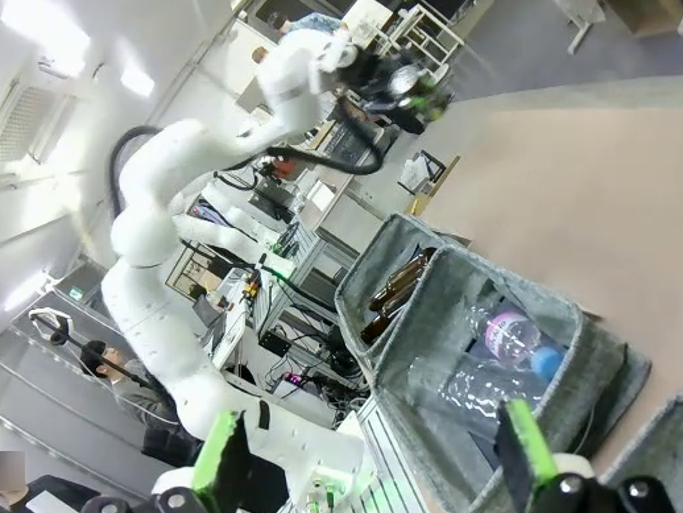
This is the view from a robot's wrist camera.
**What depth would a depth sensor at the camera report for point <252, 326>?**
about 8.0 feet

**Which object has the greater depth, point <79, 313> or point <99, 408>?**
point <79, 313>

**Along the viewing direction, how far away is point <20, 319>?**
about 12.5 feet

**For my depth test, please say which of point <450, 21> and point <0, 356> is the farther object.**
point <450, 21>

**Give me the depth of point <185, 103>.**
about 17.6 feet

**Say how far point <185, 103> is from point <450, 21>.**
about 10.9 feet

